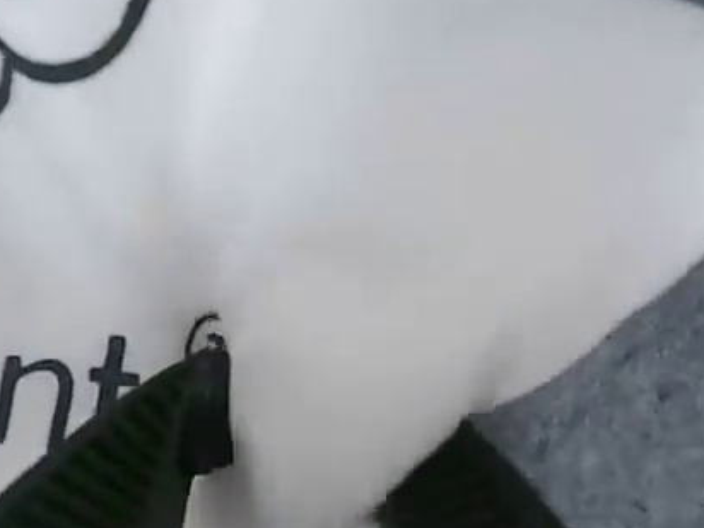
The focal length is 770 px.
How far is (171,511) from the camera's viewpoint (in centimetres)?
10.2

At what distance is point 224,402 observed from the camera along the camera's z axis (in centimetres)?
12.0

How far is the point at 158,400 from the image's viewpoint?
0.373 ft

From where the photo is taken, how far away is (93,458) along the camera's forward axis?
0.100 metres

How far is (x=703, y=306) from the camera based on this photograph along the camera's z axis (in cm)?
18.2

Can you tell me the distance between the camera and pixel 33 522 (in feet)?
0.290
